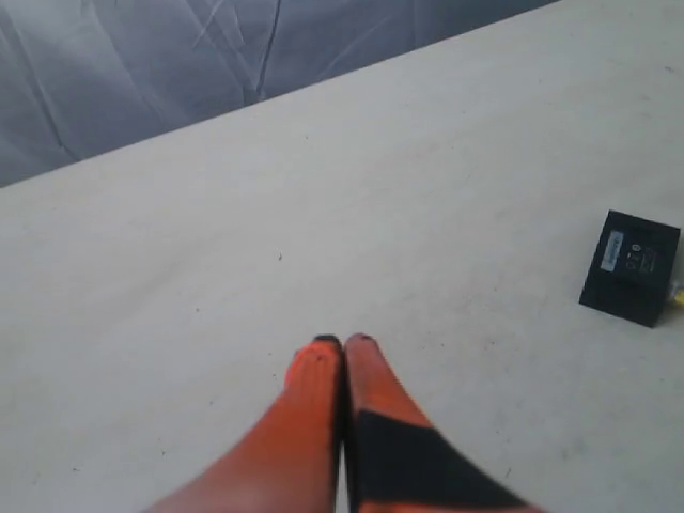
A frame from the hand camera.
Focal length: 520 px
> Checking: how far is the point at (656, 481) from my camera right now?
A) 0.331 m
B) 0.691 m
A
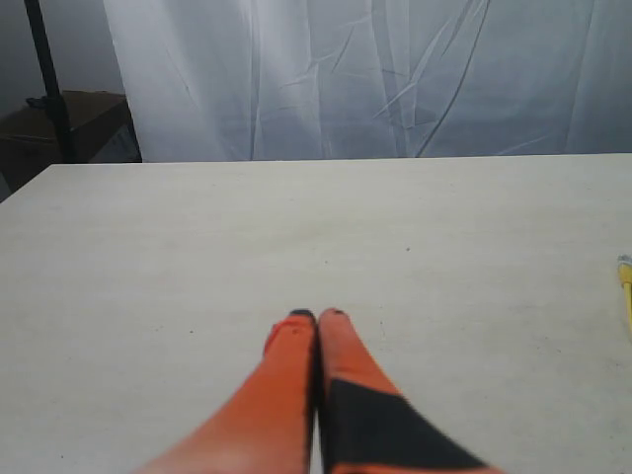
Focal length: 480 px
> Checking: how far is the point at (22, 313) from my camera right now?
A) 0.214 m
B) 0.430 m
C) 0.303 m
B
